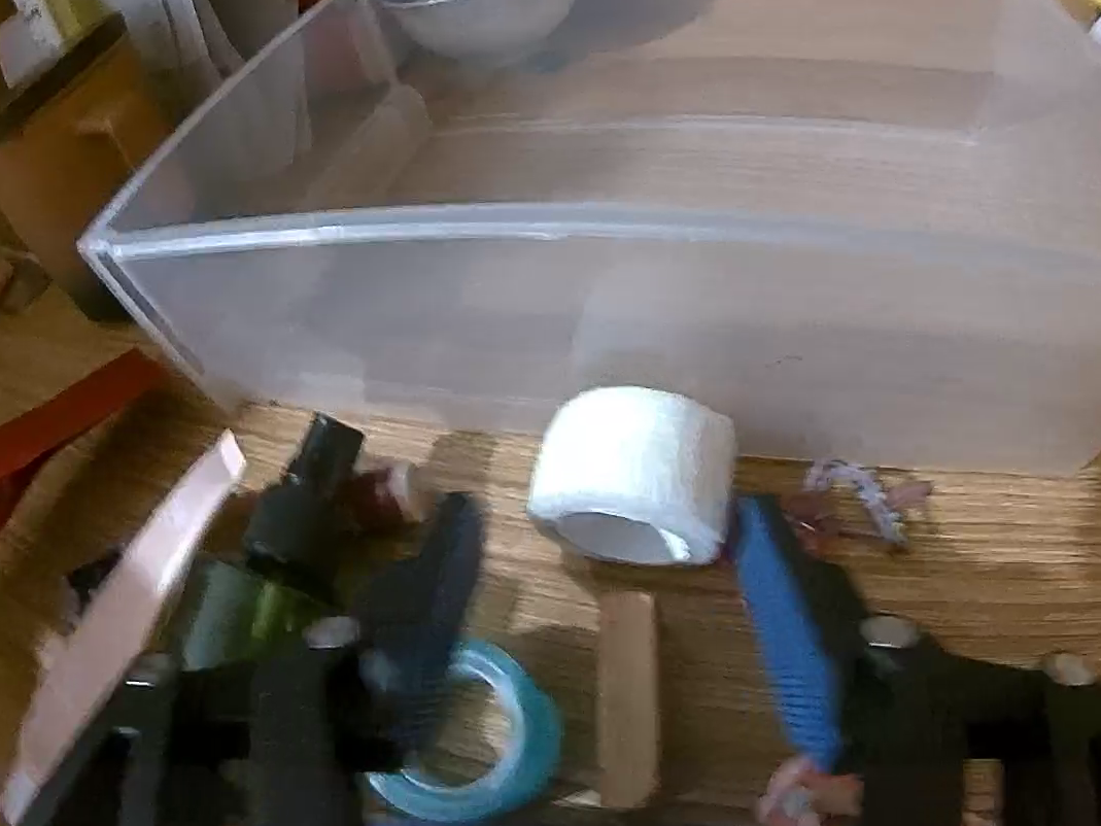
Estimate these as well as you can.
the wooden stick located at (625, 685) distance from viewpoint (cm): 10
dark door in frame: no
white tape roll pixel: (633, 474)
